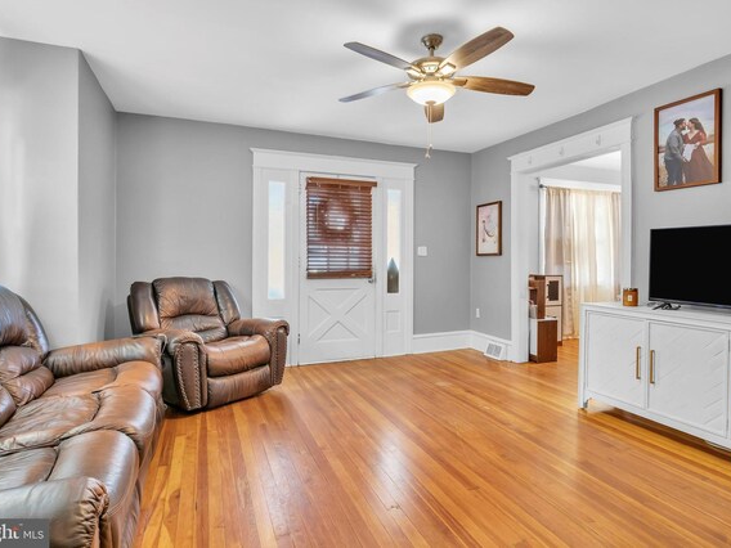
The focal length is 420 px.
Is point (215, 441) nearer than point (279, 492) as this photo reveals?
No

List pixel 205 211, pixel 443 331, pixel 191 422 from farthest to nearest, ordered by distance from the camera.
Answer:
1. pixel 443 331
2. pixel 205 211
3. pixel 191 422

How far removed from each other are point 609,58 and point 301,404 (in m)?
3.53

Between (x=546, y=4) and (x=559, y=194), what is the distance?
4573 mm

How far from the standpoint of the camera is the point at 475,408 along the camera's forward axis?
341 cm

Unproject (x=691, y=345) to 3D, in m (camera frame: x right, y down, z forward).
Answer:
(2.11, 0.46, 2.69)

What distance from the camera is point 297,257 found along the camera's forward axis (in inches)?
191

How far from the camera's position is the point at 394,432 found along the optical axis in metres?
2.93

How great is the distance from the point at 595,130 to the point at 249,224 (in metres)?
3.62

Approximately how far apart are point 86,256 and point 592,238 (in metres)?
6.74

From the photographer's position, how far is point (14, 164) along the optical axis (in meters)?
2.84

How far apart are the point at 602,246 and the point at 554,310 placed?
1.59m

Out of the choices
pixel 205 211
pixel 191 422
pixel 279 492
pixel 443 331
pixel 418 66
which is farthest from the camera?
pixel 443 331

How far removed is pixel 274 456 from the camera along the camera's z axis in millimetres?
2581

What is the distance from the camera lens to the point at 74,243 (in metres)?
2.94

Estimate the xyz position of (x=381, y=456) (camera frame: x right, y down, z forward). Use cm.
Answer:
(10, 112, 258)

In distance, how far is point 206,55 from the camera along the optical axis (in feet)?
9.92

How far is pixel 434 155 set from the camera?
5.56 meters

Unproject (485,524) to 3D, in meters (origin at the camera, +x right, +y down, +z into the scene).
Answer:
(0.55, 1.14, 1.90)

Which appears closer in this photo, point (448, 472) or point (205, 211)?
point (448, 472)

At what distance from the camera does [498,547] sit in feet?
5.71

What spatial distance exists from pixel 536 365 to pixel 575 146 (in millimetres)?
2439

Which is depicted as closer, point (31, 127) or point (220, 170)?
point (31, 127)
